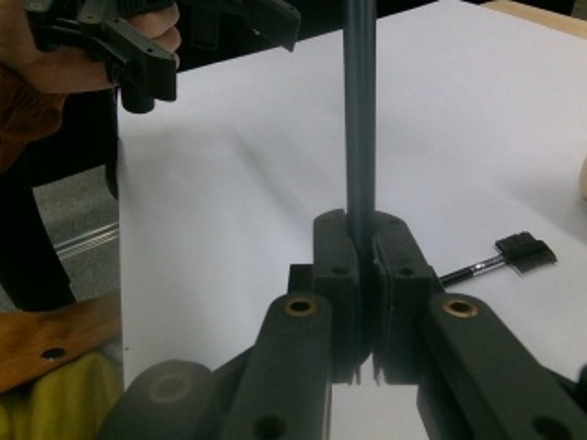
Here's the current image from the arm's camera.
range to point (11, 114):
11.8 inches
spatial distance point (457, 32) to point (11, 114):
18.5 inches
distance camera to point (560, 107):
12.7 inches
